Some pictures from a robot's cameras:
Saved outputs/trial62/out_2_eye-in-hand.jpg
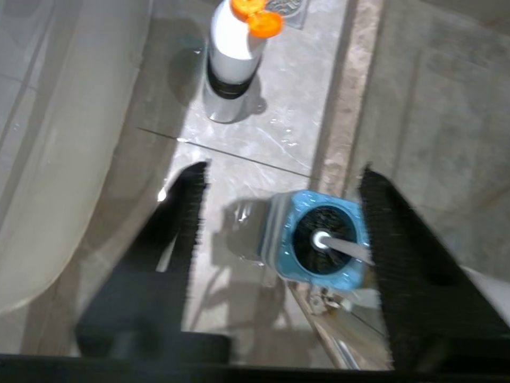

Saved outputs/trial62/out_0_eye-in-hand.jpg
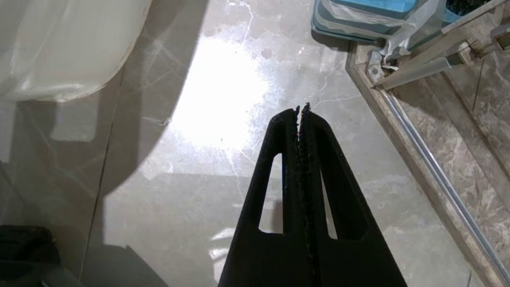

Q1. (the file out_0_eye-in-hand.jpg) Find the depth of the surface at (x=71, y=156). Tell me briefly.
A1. Close to 0.601 meters.

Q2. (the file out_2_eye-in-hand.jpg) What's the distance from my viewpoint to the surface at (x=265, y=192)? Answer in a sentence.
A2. The depth is 0.577 meters.

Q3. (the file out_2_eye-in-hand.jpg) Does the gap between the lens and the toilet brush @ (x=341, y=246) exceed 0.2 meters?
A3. yes

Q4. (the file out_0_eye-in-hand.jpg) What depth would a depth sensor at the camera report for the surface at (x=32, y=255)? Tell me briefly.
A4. About 0.526 meters from the camera.

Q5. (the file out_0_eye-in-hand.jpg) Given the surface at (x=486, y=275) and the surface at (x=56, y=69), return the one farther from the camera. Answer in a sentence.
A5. The surface at (x=486, y=275) is further away.

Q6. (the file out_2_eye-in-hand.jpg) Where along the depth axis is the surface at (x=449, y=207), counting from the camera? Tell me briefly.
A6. Estimated at 0.604 meters.

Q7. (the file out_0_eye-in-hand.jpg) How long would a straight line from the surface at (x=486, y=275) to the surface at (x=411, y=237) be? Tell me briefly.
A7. Roughly 0.119 meters.

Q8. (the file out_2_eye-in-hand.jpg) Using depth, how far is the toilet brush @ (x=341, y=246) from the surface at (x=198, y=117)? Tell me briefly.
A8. About 0.339 meters apart.

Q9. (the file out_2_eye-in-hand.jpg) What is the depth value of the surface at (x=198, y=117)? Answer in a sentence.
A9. I'd estimate 0.563 meters.

